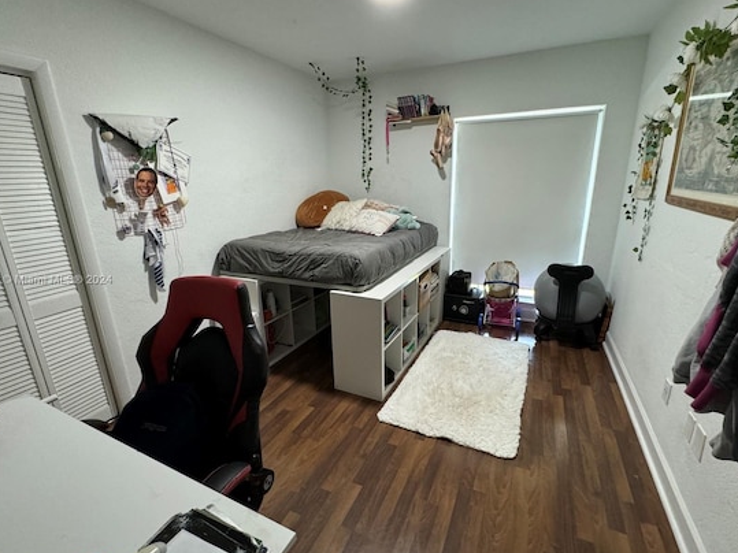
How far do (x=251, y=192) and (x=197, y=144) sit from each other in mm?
578

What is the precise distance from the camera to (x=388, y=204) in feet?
11.9

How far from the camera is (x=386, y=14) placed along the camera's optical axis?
88.1 inches

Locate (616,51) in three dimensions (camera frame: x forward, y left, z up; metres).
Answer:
(2.71, -1.97, 1.79)

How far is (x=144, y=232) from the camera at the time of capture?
7.08ft

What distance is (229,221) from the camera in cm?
276

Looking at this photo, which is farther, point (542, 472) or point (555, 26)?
point (555, 26)

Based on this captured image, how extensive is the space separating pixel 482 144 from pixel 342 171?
152 cm

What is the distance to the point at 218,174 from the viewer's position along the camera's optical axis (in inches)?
104

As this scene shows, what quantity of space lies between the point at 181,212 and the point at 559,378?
2963 mm

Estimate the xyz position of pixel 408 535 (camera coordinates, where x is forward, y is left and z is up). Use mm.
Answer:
(1437, -170, -1097)

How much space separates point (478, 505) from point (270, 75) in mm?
3425

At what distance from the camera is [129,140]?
202 centimetres

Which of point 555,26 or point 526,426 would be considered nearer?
point 526,426

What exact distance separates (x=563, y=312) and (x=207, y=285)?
285 cm

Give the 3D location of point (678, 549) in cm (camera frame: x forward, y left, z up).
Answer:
(134, -124, -110)

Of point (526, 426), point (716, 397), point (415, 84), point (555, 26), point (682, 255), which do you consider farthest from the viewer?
point (415, 84)

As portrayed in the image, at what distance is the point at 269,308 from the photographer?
283 centimetres

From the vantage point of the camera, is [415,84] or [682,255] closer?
[682,255]

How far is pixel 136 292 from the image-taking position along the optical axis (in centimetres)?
218

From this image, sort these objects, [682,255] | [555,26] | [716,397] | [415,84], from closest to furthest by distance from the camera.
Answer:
1. [716,397]
2. [682,255]
3. [555,26]
4. [415,84]

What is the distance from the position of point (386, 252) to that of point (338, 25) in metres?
1.60

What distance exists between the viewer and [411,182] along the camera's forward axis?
3.66 meters
